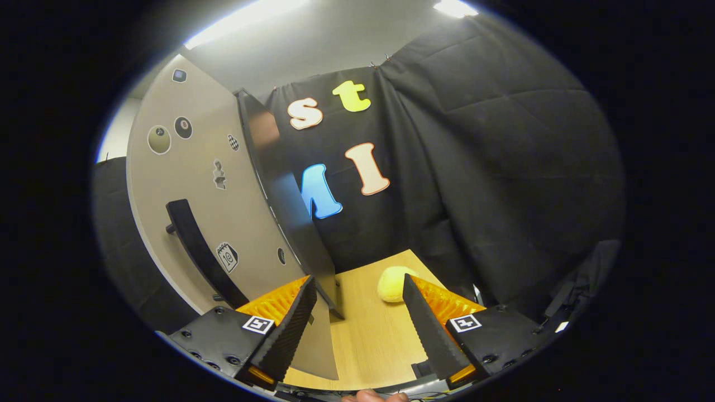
The estimated depth of the cabinet door near column 206, row 184 from the camera is 0.20 meters.
Ranking the surface at column 258, row 206 and the surface at column 452, row 172 by depth, the farther comes out as the surface at column 452, row 172.
The distance between the lens and the surface at column 275, row 252 is 0.35 meters.
Seen from the camera, the surface at column 408, row 144 lies at a depth of 0.85 meters.
The surface at column 317, row 97 has a depth from the camera of 0.83 meters.
The direct distance between the cabinet door near column 206, row 184 and the surface at column 314, row 258 works out to 0.41 meters.
From where the picture was taken, the surface at column 314, row 258 is about 0.53 meters away.
The distance from the camera to the surface at column 373, row 328 is 0.53 meters.
